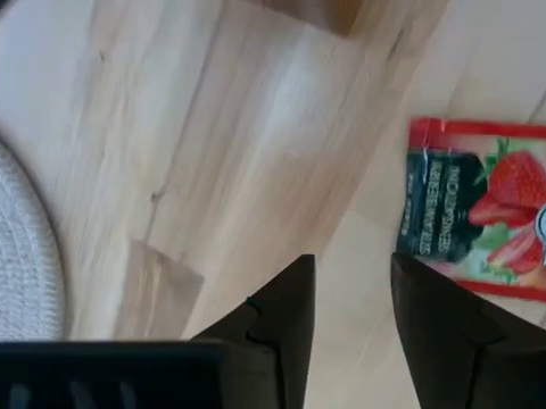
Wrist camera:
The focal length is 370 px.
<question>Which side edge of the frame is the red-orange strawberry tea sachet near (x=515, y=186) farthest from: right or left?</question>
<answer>left</answer>
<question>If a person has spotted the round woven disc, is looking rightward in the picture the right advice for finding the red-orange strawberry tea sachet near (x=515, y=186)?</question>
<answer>yes</answer>
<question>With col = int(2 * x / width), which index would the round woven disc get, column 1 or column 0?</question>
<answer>column 0</answer>
